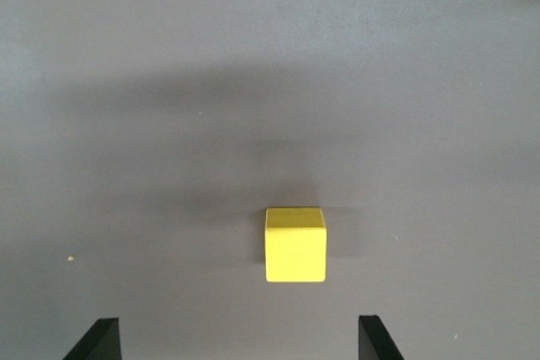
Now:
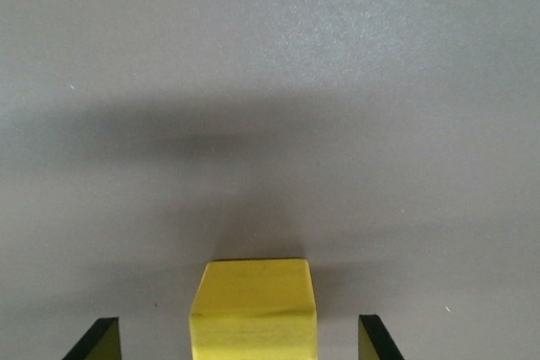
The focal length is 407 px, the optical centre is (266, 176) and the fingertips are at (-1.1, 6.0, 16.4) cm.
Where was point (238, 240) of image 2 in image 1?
[283, 195]
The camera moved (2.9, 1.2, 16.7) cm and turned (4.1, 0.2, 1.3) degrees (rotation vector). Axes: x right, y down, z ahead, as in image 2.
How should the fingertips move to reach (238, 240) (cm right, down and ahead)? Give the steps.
In image 1: (283, 195)
Lens distortion: small
Corrected for the turn = (283, 195) rotated by (-4.1, -0.2, -1.3) degrees = (282, 224)
Parallax in x = 282 - 238 = 44 px
Pixels from centre = 282 - 266 = 16 px
Depth = (focal length * move right - pixels from centre * move ahead) / parallax = (407 * 2.9 - 16 * 16.7) / 44 = (1180.3 - 267.2) / 44 = 913.1 / 44 = 20.8 cm
Right of the camera = (x - centre x) * depth / focal length = (238 - 266) * 20.8 / 407 = -1.4 cm
Down from the camera = (y - centre y) * depth / focal length = (240 - 176) * 20.8 / 407 = 3.3 cm
From the fingertips = (right, down, depth) - fingertips = (-1.4, 3.3, 20.8) - (-1.1, 6.0, 16.4) = (-0.3, -2.7, 4.4) cm
Between the fingers? no
